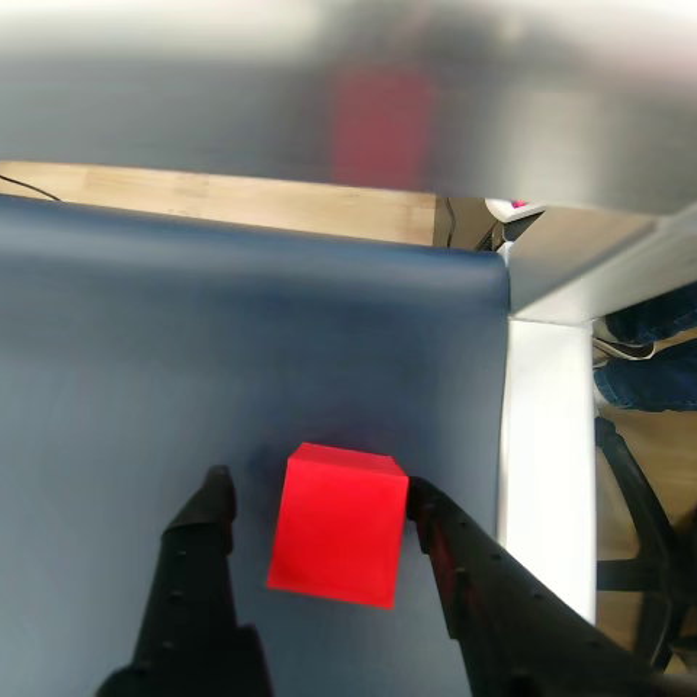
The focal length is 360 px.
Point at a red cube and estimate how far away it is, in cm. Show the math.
Position in the image: (343, 504)
Edges: (279, 514), (401, 534)
Span in the image = sqrt((401 - 279)**2 + (534 - 514)**2) = 124 px
True span ~ 3.2 cm
Depth = focal length * true span / span in the image = 360 * 3.2 / 124 = 9.3 cm
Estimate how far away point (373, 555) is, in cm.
9.3
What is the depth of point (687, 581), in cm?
49.7
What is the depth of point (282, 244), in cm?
13.1
